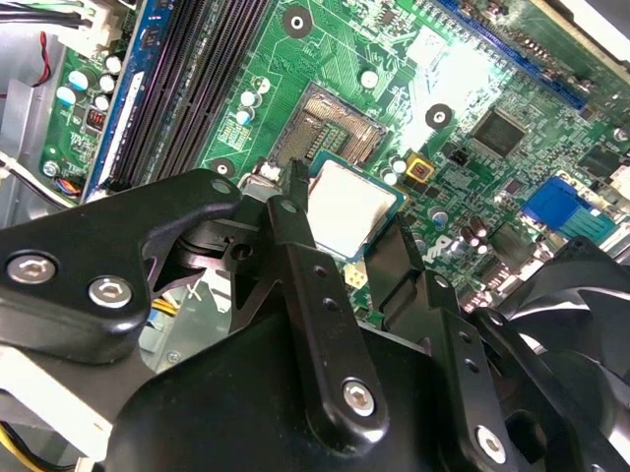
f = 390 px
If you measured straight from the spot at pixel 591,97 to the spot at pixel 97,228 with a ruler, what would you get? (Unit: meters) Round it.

0.17

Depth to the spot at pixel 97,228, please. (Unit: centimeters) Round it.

7

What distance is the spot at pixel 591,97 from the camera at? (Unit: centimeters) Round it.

14

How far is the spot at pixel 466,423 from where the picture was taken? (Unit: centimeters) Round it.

7

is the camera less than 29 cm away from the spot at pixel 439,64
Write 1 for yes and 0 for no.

1

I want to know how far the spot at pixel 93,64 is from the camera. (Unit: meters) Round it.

0.17

